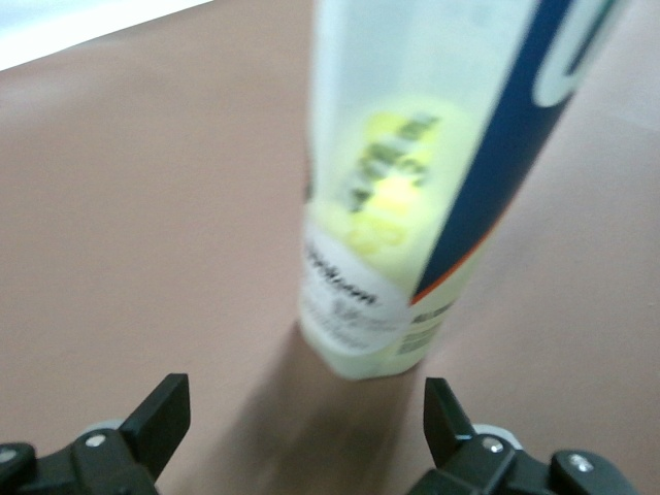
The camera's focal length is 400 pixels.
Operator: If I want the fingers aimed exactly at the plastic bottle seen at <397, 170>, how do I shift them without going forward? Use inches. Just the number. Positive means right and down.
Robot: (1.1, -3.5)
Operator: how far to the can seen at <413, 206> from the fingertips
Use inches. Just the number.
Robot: 3.9
